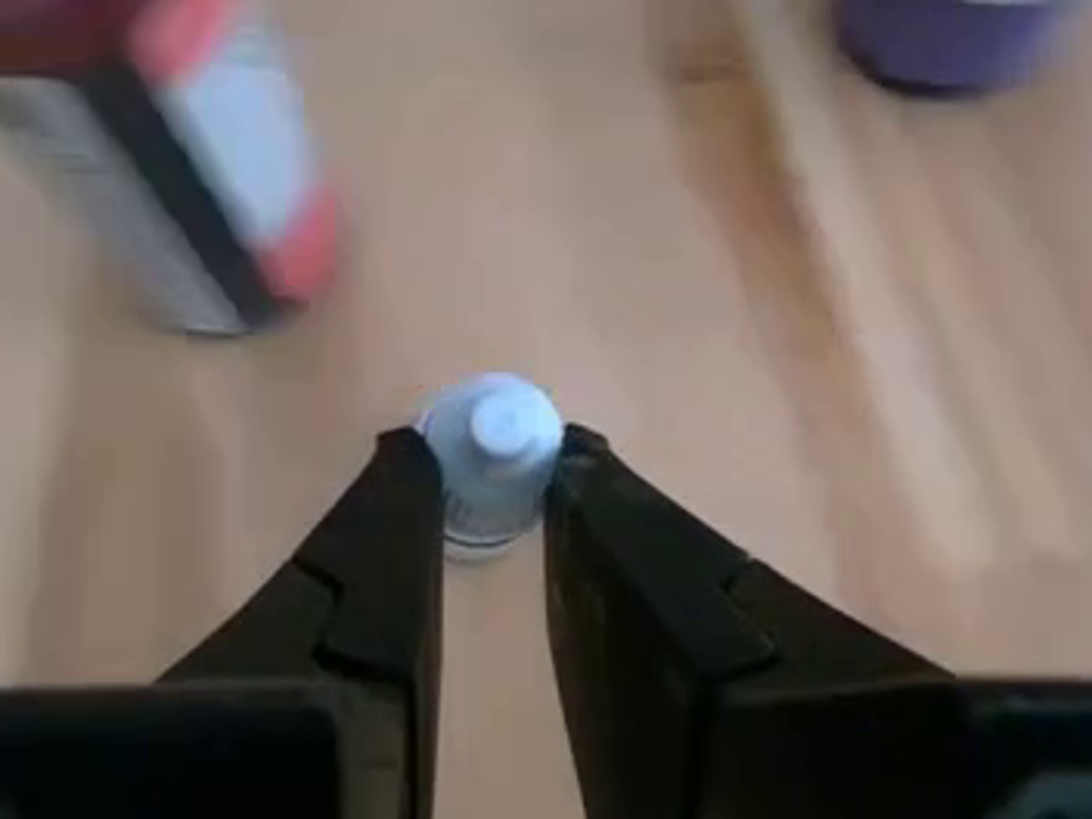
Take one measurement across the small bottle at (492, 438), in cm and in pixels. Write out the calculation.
True size ≈ 1.7 cm
Edge pixels: (475, 375), (519, 537)
Size in the image = √((519 - 475)² + (537 - 375)²) = 168 px
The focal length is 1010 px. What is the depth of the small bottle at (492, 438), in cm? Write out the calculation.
Depth = focal length · true size / size in the image = 1010 · 1.7 / 168 = 10.2 cm
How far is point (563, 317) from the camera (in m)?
0.143
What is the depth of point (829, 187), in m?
0.146
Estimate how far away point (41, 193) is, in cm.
15.9
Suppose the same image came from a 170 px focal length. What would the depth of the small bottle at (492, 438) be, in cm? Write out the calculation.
Depth = focal length · true size / size in the image = 170 · 1.7 / 168 = 1.7 cm
